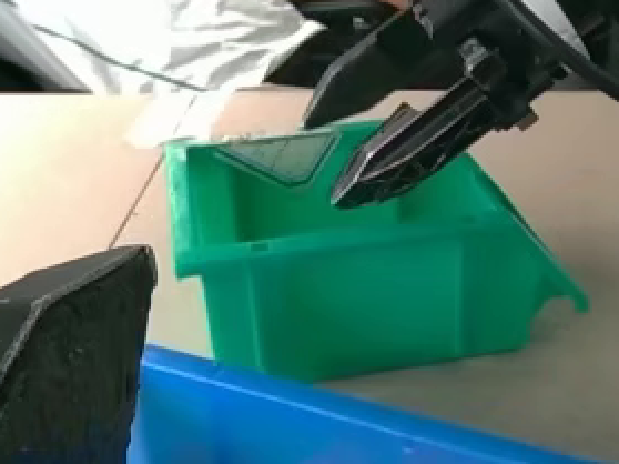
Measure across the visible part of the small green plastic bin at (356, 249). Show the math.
Physical size ≈ 12.8 cm
Opposite edges: (176, 270), (528, 230)
Size in the image = √((528 − 176)² + (270 − 230)²) = 354 px
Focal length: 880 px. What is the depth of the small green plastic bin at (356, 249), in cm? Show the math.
Distance from the camera = focal length × physical size ÷ size in the image = 880 × 12.8 ÷ 354 = 31.8 cm
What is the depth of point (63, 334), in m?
0.074
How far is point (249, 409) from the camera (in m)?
0.265
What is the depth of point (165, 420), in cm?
27.9
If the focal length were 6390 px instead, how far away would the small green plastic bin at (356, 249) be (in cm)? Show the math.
Distance from the camera = focal length × physical size ÷ size in the image = 6390 × 12.8 ÷ 354 = 231.1 cm
